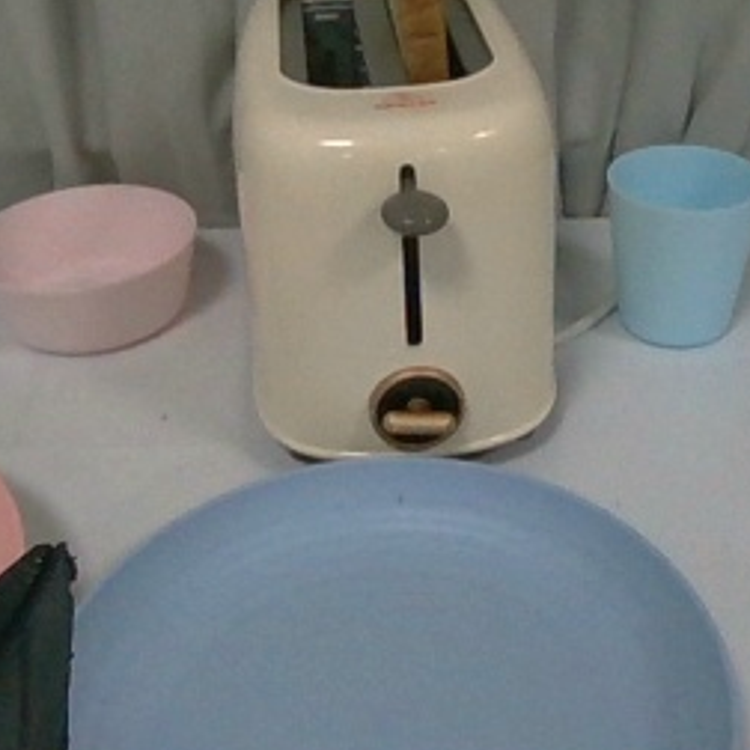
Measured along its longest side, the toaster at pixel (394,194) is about 19 centimeters.
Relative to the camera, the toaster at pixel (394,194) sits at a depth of 45 centimeters.
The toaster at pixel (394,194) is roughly 13 centimeters across.
